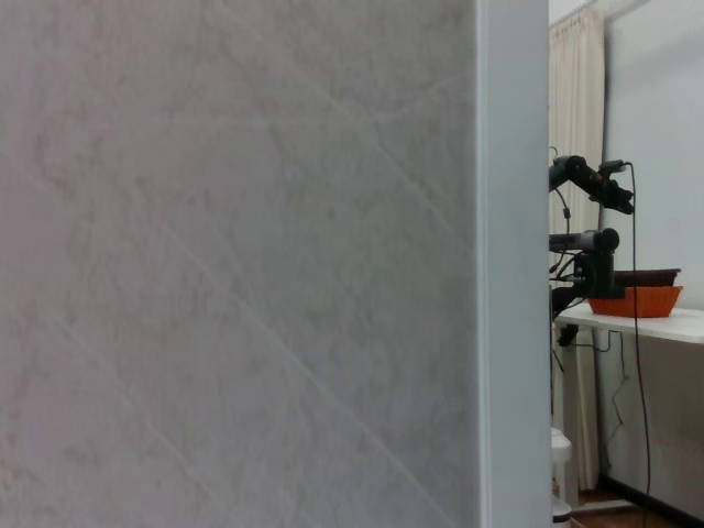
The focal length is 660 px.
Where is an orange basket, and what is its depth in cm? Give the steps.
Location: (648, 300)
Edges: (589, 302), (675, 302)
Size in pixels = 675 - 589 = 86 px
True size ≈ 25.7 cm
Depth = focal length * true size / size in pixels = 660 * 25.7 / 86 = 197.2 cm
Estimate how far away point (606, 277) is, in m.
1.701
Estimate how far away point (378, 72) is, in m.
0.491
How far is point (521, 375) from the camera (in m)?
0.518
